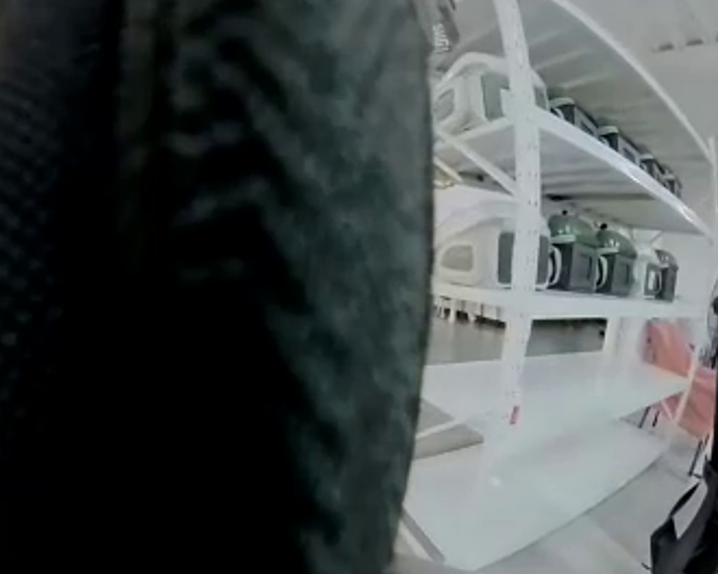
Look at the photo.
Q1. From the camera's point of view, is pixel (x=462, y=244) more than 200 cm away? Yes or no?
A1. No.

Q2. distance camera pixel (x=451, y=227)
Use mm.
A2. 1076 mm.

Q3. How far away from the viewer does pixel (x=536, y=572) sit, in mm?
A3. 914 mm.

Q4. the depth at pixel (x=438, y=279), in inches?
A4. 42.8 in.

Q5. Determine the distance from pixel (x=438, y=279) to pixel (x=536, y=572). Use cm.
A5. 113.4 cm.

